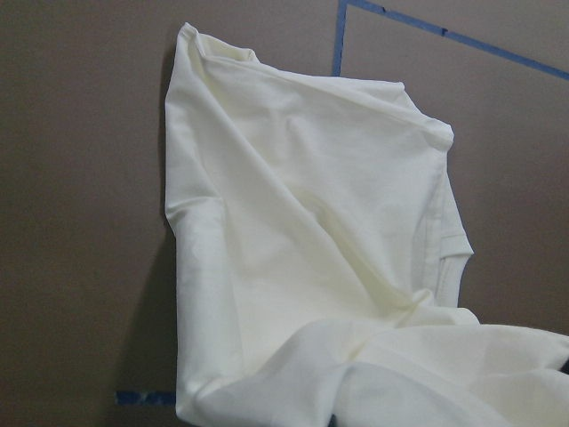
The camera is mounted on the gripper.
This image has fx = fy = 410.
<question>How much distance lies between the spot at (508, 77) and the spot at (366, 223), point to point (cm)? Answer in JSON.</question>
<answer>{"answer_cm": 27.2}</answer>
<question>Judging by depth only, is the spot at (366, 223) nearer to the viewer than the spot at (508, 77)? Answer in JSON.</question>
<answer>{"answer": true}</answer>
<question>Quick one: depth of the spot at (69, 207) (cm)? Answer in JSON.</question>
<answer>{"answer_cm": 32.6}</answer>
